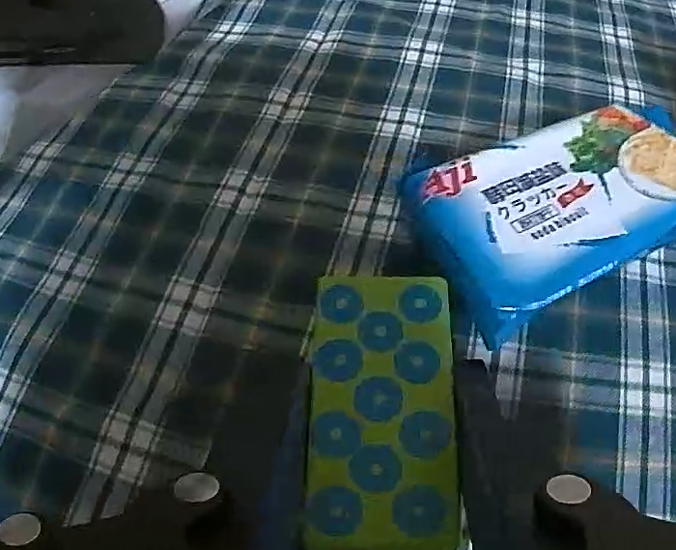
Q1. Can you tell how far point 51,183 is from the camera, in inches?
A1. 6.9

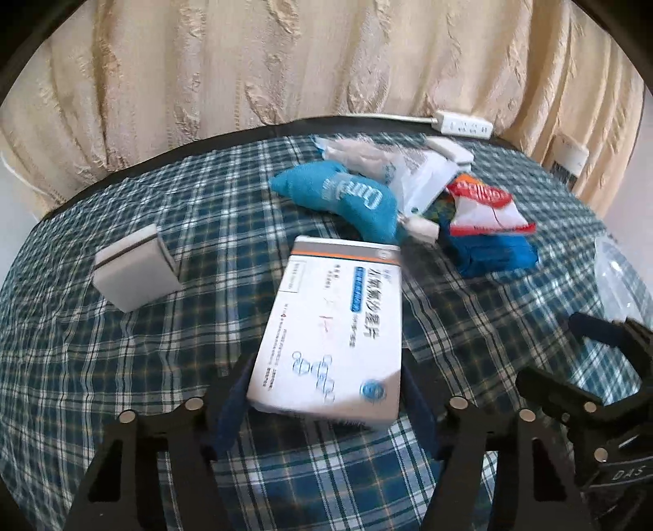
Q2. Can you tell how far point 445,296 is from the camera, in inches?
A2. 6.1

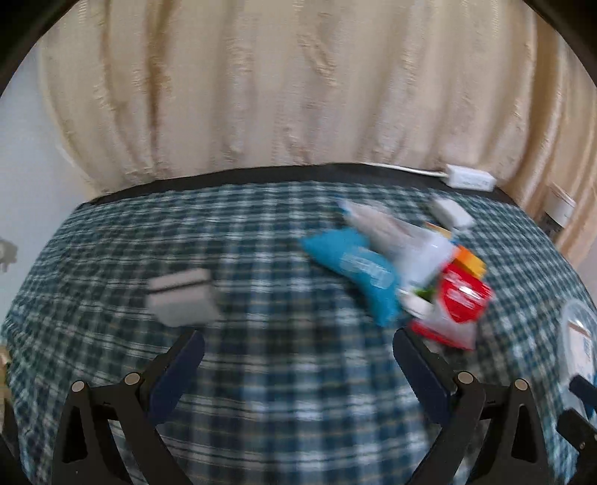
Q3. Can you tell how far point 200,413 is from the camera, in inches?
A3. 5.2

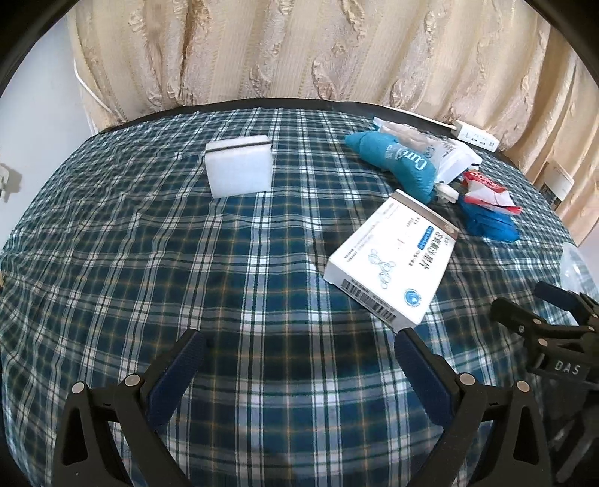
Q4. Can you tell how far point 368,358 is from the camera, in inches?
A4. 4.7

